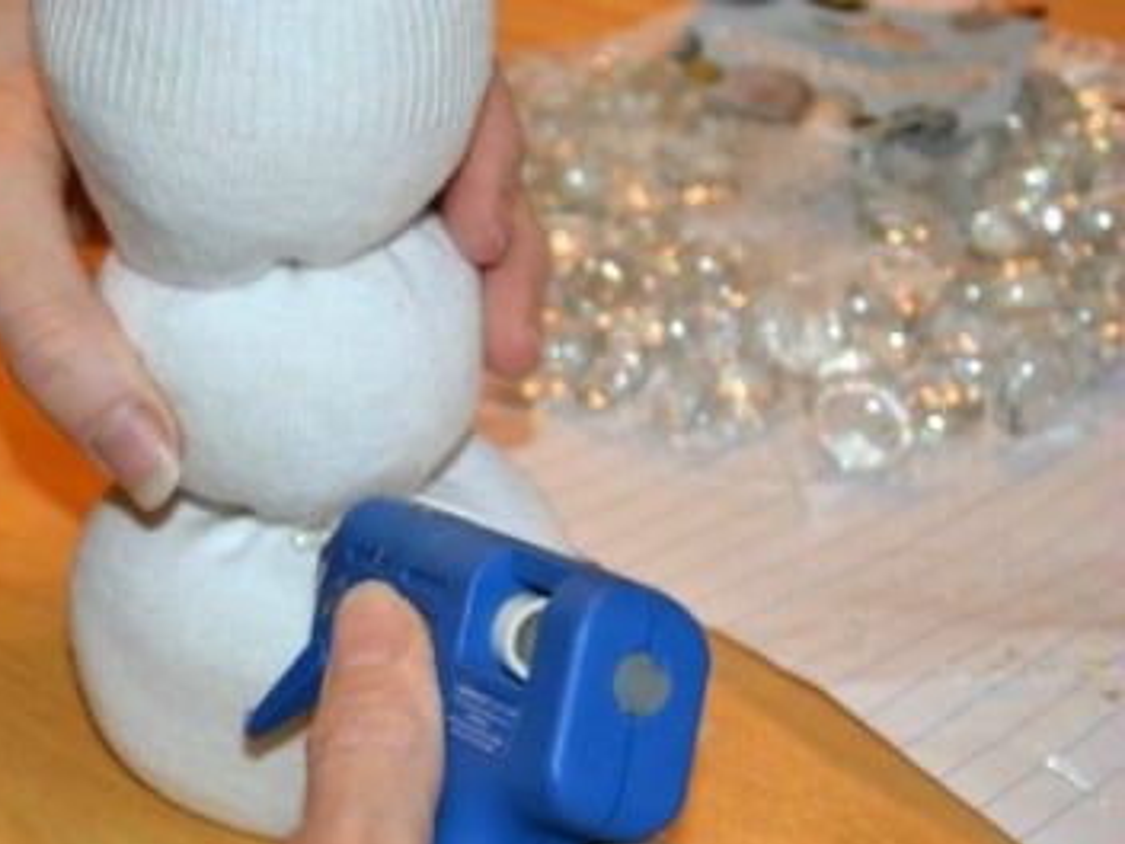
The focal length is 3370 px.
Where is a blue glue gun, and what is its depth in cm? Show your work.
Pixel: (522, 695)
Edges: (356, 506), (643, 836)
Size in the image = √((643 − 356)² + (836 − 506)²) = 437 px
Physical size ≈ 8.0 cm
Depth = focal length × physical size ÷ size in the image = 3370 × 8.0 ÷ 437 = 61.7 cm
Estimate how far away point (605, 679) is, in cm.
60.4
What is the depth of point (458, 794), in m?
0.623
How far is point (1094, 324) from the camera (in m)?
0.914
